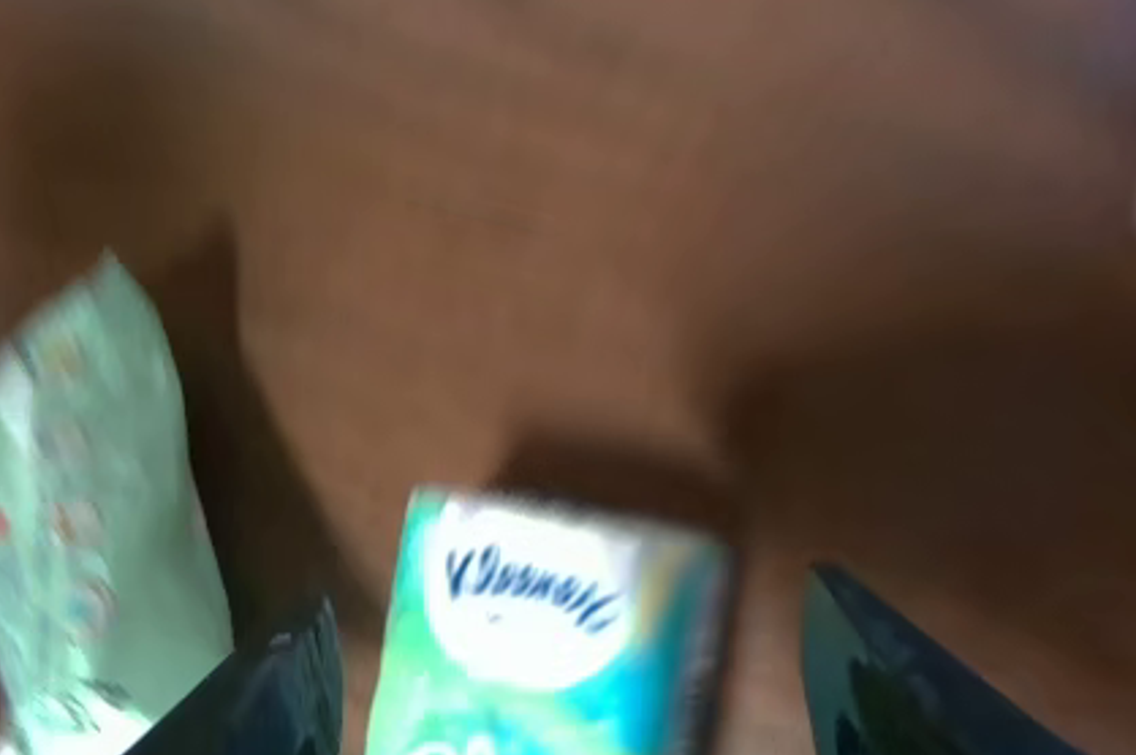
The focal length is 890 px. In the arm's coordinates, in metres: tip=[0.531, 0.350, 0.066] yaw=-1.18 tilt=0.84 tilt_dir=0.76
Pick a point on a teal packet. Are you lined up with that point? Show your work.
Teal packet: pixel (558, 601)
Going straight down, the gripper lands at: (651, 656)
Error right in the image ≈ -0.014 m
Error up in the image ≈ 0.008 m
Image right, in the arm's axes = (cos(yaw), sin(yaw)) = (cos(-1.18), sin(-1.18)) = (0.381, -0.925)
Image up, in the arm's axes = (-sin(yaw), cos(yaw)) = (0.925, 0.381)
Move = error right × image right + error up × image up = -0.014 × (0.381, -0.925) + 0.008 × (0.925, 0.381) = (0.002, 0.016) m
Goal = tip + move = (0.531, 0.350) + (0.002, 0.016) = (0.533, 0.366) m
Length of the move = √(0.002² + 0.016²) = 0.016 m
Lined up (within 0.02 m)? 0.016 < 0.02, so yes
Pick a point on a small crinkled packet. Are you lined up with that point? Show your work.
Small crinkled packet: pixel (61, 465)
Going straight down, the gripper lands at: (651, 656)
Error right in the image ≈ -0.119 m
Error up in the image ≈ 0.035 m
Image right, in the arm's axes = (cos(yaw), sin(yaw)) = (cos(-1.18), sin(-1.18)) = (0.381, -0.925)
Image up, in the arm's axes = (-sin(yaw), cos(yaw)) = (0.925, 0.381)
Move = error right × image right + error up × image up = -0.119 × (0.381, -0.925) + 0.035 × (0.925, 0.381) = (-0.013, 0.123) m
Goal = tip + move = (0.531, 0.350) + (-0.013, 0.123) = (0.518, 0.473) m
Length of the move = √((-0.013)² + 0.123²) = 0.124 m
Lined up (within 0.02 m)? 0.124 ≥ 0.02, so no
